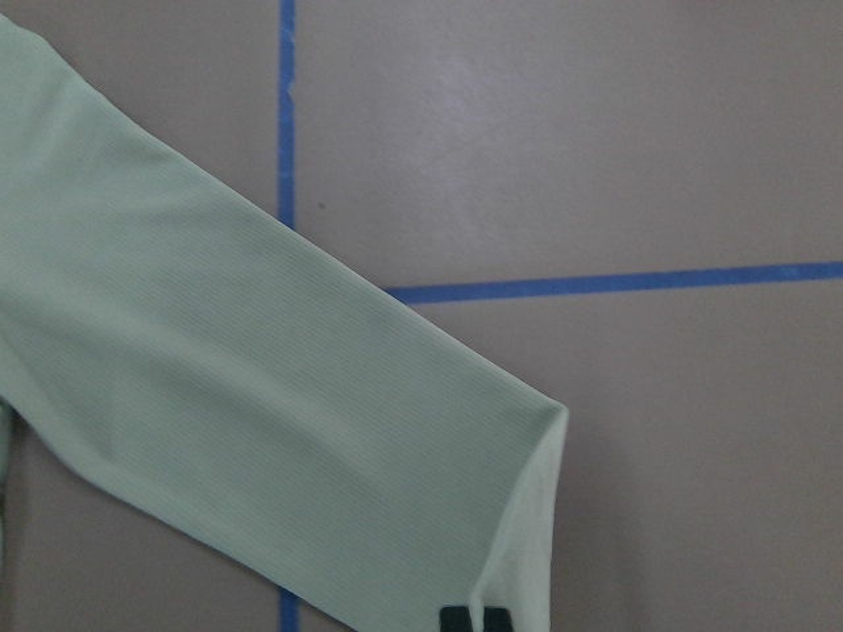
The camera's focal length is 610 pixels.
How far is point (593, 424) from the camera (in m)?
0.33
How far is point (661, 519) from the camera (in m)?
0.32
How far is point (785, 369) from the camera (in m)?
0.34
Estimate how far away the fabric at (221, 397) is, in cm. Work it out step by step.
Actual size ≈ 16.4 cm
Opposite edges: (142, 510), (323, 253)
Size in pixels = √((323 − 142)² + (510 − 253)²) = 314 px
Distance from the camera = focal length × actual size ÷ size in pixels = 610 × 16.4 ÷ 314 = 31.9 cm
